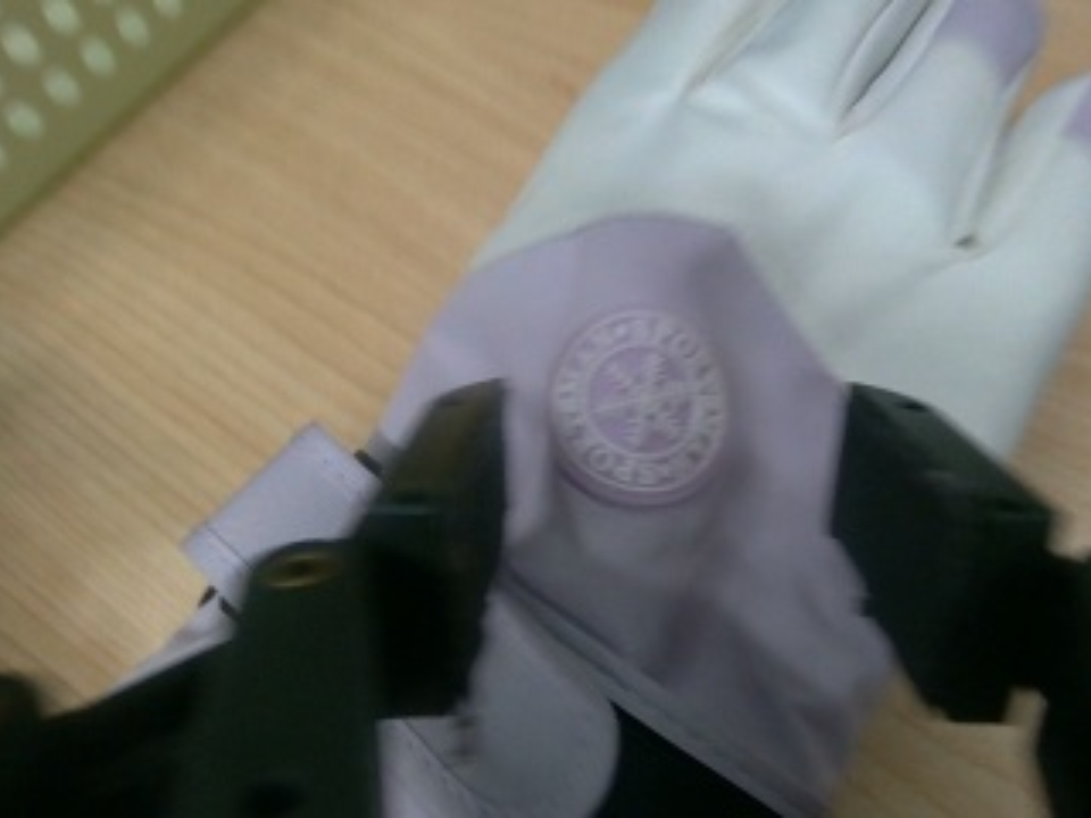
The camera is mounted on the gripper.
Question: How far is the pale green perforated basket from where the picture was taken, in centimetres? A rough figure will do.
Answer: Roughly 22 cm from the viewpoint.

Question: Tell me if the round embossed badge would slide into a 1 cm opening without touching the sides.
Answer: Nope.

